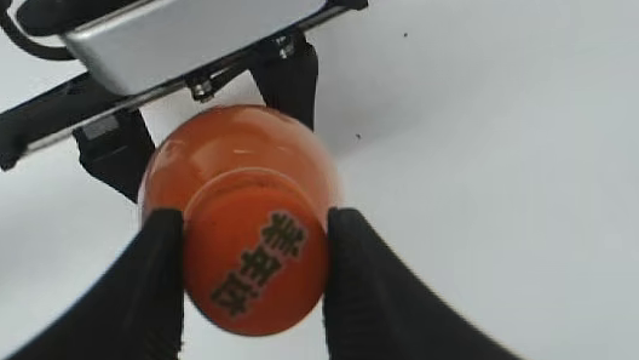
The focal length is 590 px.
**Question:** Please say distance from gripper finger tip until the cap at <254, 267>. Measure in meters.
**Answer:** 0.011 m

